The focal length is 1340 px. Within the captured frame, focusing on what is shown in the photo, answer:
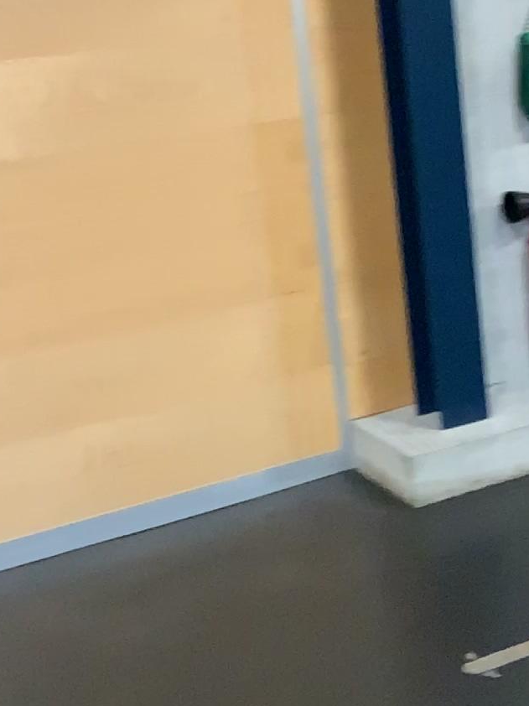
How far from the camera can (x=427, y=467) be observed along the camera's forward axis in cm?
371

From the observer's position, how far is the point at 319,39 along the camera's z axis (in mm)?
3665

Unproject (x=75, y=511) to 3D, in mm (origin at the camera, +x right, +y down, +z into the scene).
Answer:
(-512, 426, 3720)

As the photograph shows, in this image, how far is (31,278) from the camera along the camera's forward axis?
138 inches

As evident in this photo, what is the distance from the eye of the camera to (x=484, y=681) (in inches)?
109

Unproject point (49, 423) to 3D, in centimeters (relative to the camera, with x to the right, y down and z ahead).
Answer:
(-57, 18, 362)

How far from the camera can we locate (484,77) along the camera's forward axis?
3.77m

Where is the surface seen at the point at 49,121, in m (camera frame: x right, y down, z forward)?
(-0.55, -0.60, 3.44)

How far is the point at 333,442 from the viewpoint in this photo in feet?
13.0

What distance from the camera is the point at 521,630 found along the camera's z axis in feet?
9.63

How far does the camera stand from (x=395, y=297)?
3.91 meters

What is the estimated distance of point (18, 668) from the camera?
3.08m
